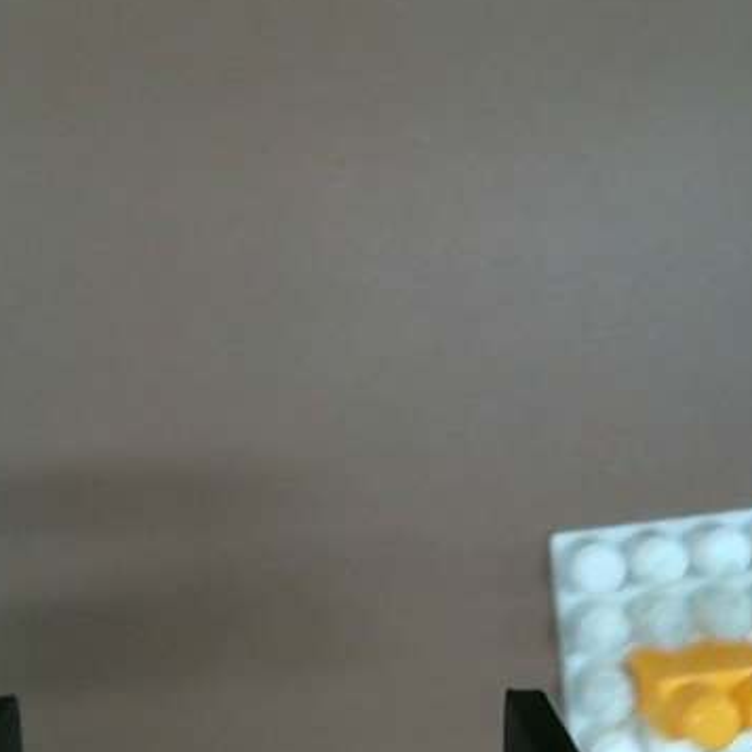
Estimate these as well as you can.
Find: distance between gripper tips and the yellow block at <702, 689>. Report lengths in cm.
Answer: ~28.8 cm
